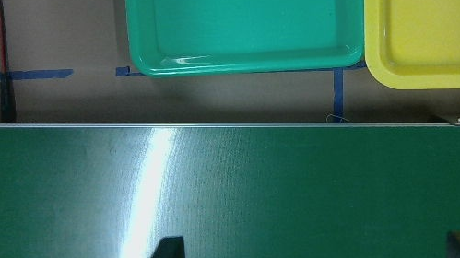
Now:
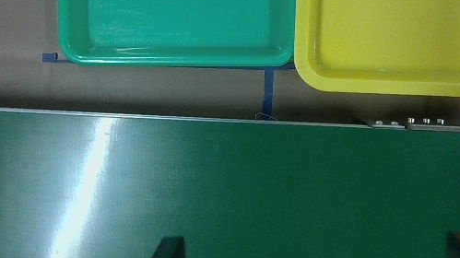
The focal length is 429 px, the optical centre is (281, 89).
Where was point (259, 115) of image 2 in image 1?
[330, 117]
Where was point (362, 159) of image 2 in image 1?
[446, 160]
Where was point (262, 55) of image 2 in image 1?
[331, 56]
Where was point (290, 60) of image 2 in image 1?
[361, 59]
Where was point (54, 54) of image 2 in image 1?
[127, 68]
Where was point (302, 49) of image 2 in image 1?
[374, 47]
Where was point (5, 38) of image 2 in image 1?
[79, 55]
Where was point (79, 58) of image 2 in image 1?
[151, 70]
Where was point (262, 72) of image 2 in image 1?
[331, 73]
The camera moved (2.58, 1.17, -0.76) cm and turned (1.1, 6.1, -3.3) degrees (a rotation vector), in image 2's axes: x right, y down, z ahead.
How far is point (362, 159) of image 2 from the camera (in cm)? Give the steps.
Match in image 1: (446, 160)
Lens distortion: small
Without the rotation = (446, 160) rotated by (-1.1, -6.1, 3.3) degrees = (392, 174)
Parallax in x = 392 - 362 = 30 px
Pixels from centre = 392 - 281 = 111 px
Depth = (focal length * move right - pixels from centre * move ahead) / parallax = (429 * 2.58 - 111 * (-0.76)) / 30 = (1106.82 - (-84.36)) / 30 = 1191.18 / 30 = 39.7 cm
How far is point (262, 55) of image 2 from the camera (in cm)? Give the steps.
Match in image 1: (331, 56)
Lens distortion: small
Without the rotation = (331, 56) rotated by (-1.1, -6.1, 3.3) degrees = (287, 66)
Parallax in x = 287 - 262 = 25 px
Pixels from centre = 287 - 281 = 6 px
Depth = (focal length * move right - pixels from centre * move ahead) / parallax = (429 * 2.58 - 6 * (-0.76)) / 25 = (1106.82 - (-4.56)) / 25 = 1111.38 / 25 = 44.5 cm
